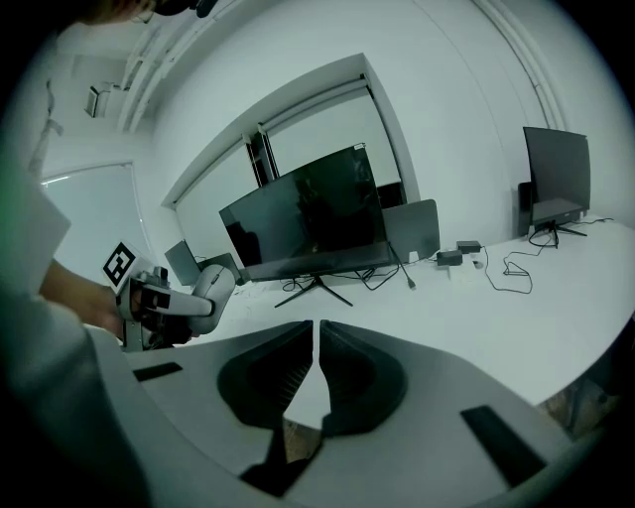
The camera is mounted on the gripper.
Operator: For the point at x=424, y=242 and the point at x=212, y=314, how much farther from the camera is the first? Report lengths in cm. Reply in plain English.
Robot: Something like 34.8 cm.
Operator: Estimate how far from the lens the mouse at x=214, y=284 is. Report lengths in cm. Reply in plain English.
Robot: It's 19.6 cm away.
Operator: For this image, is the camera closer to the point at x=353, y=300 or not, when compared with the point at x=279, y=130? (Y/N)
Robot: Y
